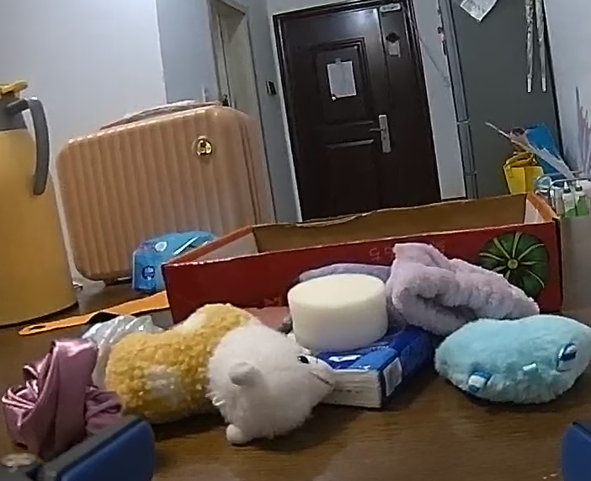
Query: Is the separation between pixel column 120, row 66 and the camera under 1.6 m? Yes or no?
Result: No
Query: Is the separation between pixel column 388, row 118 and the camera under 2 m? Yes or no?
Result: No
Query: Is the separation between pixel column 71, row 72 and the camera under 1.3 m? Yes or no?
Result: No
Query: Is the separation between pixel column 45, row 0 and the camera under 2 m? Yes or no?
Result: No
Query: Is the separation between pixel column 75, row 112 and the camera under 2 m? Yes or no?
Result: No
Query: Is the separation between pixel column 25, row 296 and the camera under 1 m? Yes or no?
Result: Yes
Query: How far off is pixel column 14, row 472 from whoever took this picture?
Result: Approx. 0.08 m
